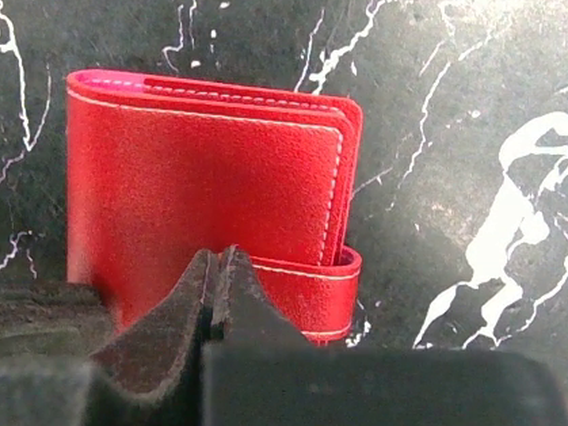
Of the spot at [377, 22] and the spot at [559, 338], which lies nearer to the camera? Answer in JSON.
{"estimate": "spot at [377, 22]"}
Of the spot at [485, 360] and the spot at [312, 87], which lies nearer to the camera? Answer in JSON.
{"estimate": "spot at [485, 360]"}
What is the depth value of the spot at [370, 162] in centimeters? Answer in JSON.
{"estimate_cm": 15.9}
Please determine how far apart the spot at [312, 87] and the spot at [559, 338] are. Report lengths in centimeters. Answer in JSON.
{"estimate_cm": 10.1}
